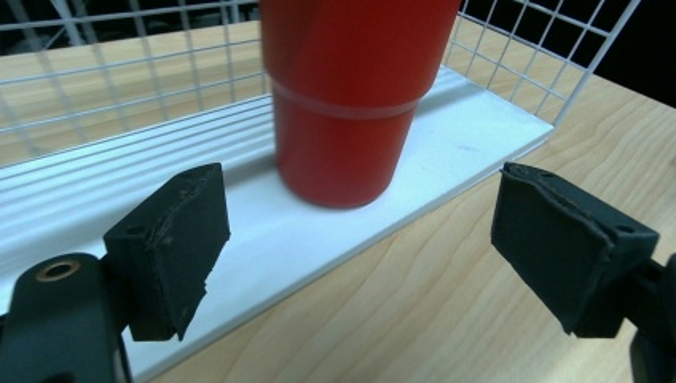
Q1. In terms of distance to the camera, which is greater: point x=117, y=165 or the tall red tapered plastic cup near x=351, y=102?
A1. point x=117, y=165

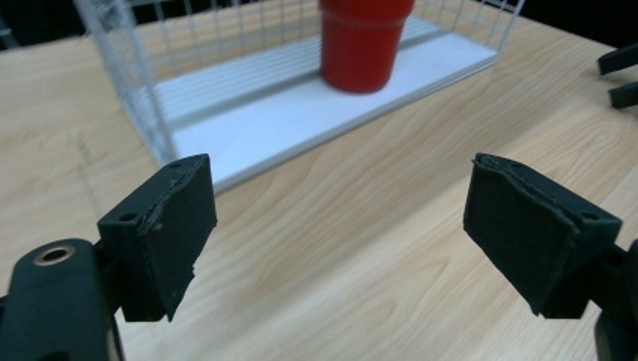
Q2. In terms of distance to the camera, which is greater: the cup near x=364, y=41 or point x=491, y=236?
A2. cup near x=364, y=41

